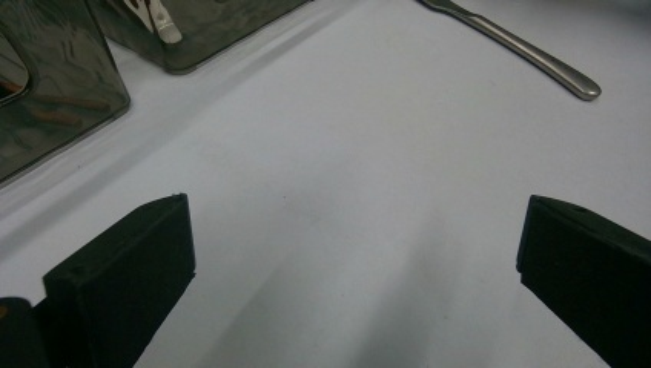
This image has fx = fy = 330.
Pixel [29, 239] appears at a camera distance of 12.6 cm.
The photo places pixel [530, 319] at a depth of 12.8 cm.
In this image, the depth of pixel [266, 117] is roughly 18.0 cm.
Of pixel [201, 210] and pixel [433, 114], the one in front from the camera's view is pixel [201, 210].
